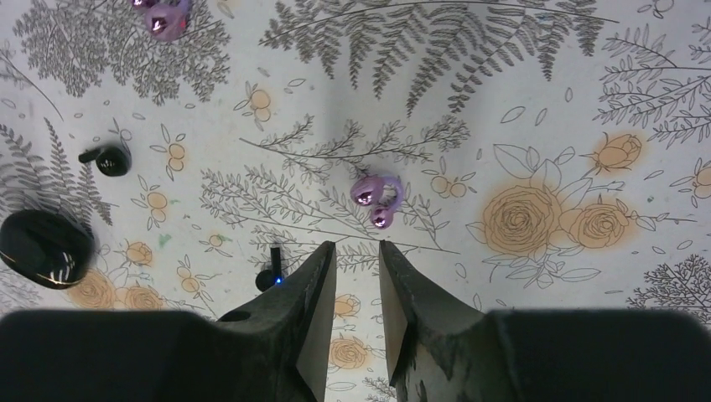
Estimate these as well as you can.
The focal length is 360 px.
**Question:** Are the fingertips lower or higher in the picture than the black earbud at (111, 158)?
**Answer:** lower

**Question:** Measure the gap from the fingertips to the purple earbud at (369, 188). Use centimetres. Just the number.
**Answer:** 6

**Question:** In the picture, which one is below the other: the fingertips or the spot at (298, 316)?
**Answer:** the spot at (298, 316)

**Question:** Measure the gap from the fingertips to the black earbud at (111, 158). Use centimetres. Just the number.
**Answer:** 16

